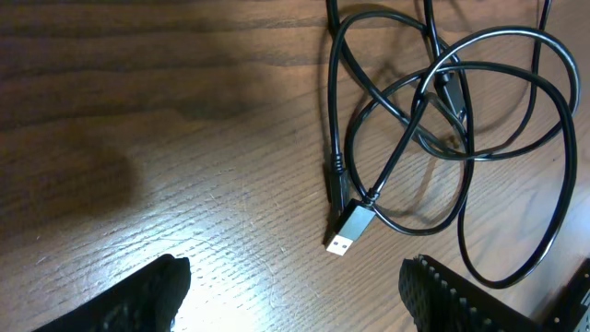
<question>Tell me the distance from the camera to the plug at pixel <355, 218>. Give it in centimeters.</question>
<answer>16.6 cm</answer>
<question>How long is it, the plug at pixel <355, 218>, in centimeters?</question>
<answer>3.3 cm</answer>
